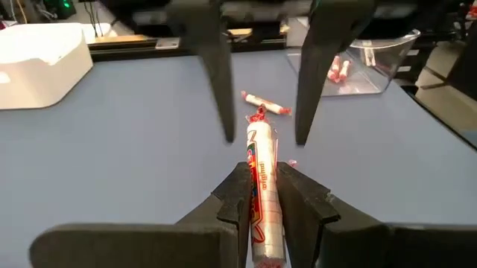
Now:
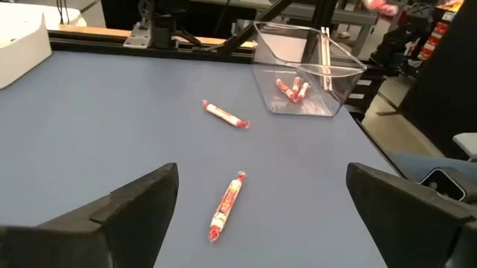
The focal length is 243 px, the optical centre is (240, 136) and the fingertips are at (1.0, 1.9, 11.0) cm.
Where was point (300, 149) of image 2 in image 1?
[351, 131]
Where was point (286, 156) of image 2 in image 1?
[337, 140]
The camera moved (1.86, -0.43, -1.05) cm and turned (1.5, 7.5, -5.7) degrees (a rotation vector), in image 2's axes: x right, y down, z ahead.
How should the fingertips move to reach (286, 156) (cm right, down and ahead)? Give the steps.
Same point in image 1: (337, 140)
Lens distortion: small
Corrected for the turn = (337, 140) rotated by (-1.5, -7.5, 5.7) degrees = (301, 154)
Disparity in x = 301 - 286 = 15 px
Pixels from centre = 301 - 240 = 61 px
Depth = (focal length · move right - pixels from centre · move ahead) / disparity = (243 · 1.86 - 61 · (-1.05)) / 15 = (451.98 - (-64.05)) / 15 = 516.03 / 15 = 34.4 cm
Right of the camera = (x - centre x) · depth / focal length = (286 - 240) · 34.4 / 243 = 6.5 cm
Down from the camera = (y - centre y) · depth / focal length = (156 - 136) · 34.4 / 243 = 2.8 cm
From the fingertips = (right, down, depth) - fingertips = (6.5, 2.8, 34.4) - (1.0, 1.9, 11.0) = (5.5, 0.9, 23.4) cm
Between the fingers? no
